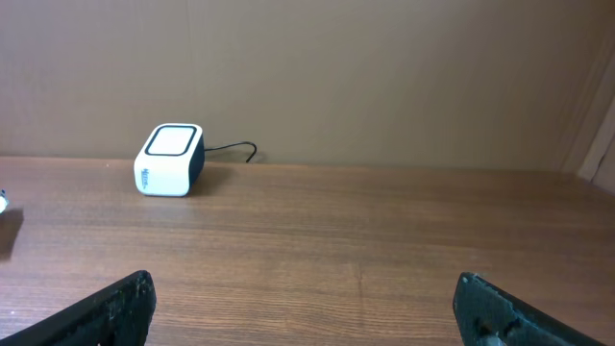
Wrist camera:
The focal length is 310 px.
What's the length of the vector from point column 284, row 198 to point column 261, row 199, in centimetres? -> approximately 3.8 centimetres
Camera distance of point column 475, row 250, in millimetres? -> approximately 406 millimetres
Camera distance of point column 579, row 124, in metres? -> approximately 0.601 metres
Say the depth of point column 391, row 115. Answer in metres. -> approximately 0.604 metres
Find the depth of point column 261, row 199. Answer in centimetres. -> approximately 50.9 centimetres
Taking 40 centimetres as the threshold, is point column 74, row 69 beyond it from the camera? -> yes
